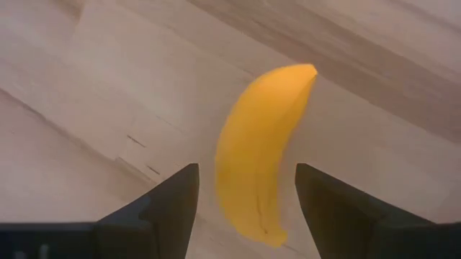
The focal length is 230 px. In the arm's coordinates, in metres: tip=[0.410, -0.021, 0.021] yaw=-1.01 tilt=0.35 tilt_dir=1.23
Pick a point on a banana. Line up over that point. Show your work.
Banana: pixel (256, 154)
Going straight down, the gripper lands at: (252, 166)
Error right in the picture ≈ 0.001 m
Error up in the picture ≈ 0.006 m
Picture right, in the arm's axes = (cos(yaw), sin(yaw)) = (cos(-1.01), sin(-1.01)) = (0.532, -0.847)
Picture up, in the arm's axes = (-sin(yaw), cos(yaw)) = (0.847, 0.532)
Move = error right × picture right + error up × picture up = 0.001 × (0.532, -0.847) + 0.006 × (0.847, 0.532) = (0.006, 0.002) m
Goal = tip + move = (0.410, -0.021) + (0.006, 0.002) = (0.416, -0.019) m
Length of the move = √(0.006² + 0.002²) = 0.006 m
Lined up to begin with (within 0.02 m)? 0.006 < 0.02, so yes
